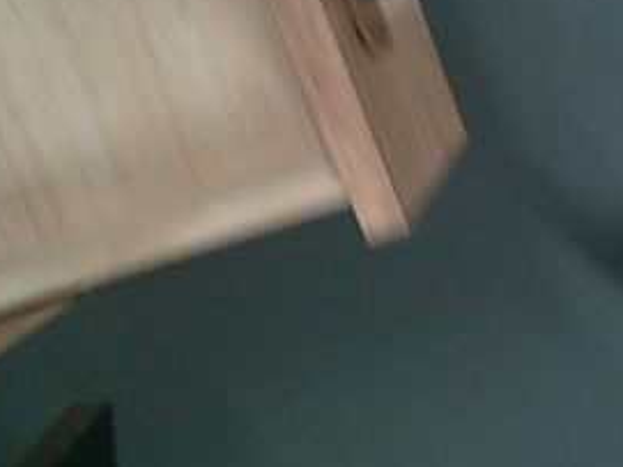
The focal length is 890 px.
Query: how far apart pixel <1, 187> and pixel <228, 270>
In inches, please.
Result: Approximately 11.5 in
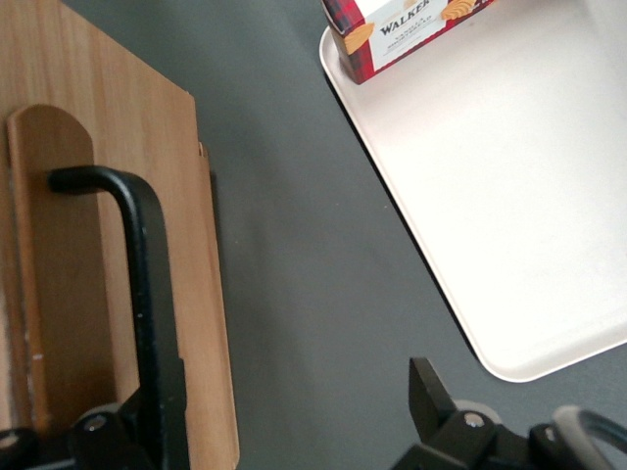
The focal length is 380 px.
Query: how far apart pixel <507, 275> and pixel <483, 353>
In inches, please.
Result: Approximately 3.0 in
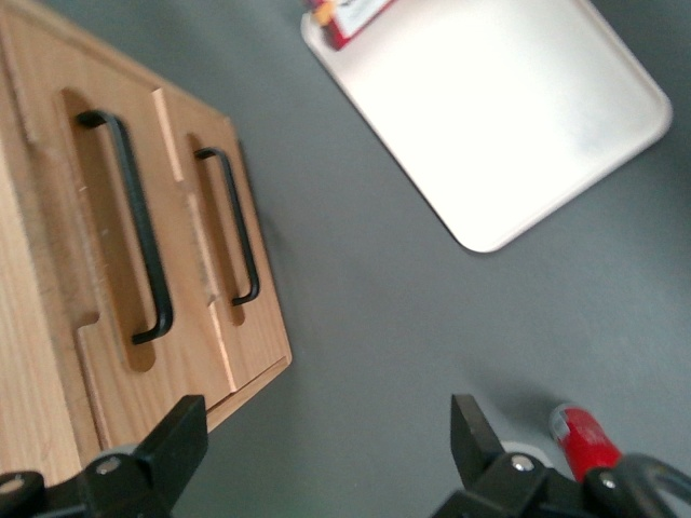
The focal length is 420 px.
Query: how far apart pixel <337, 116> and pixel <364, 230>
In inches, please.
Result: Approximately 5.9 in
